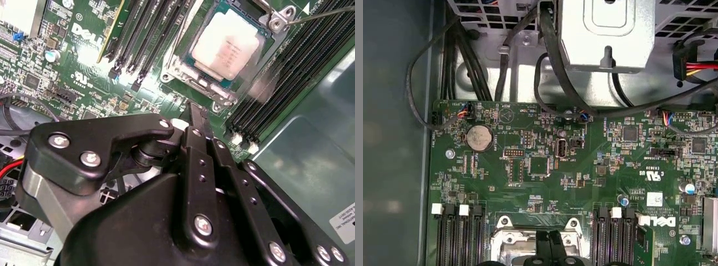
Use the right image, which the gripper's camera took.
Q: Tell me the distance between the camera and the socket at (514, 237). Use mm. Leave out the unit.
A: 199
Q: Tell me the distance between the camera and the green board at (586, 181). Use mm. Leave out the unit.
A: 212
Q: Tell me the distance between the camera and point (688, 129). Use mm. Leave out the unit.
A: 216
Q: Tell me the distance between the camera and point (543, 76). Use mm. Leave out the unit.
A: 226
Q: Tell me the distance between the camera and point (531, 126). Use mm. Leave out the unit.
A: 211
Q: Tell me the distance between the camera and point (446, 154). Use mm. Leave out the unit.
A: 206
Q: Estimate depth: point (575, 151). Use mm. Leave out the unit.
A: 212
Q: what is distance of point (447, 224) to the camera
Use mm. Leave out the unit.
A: 202
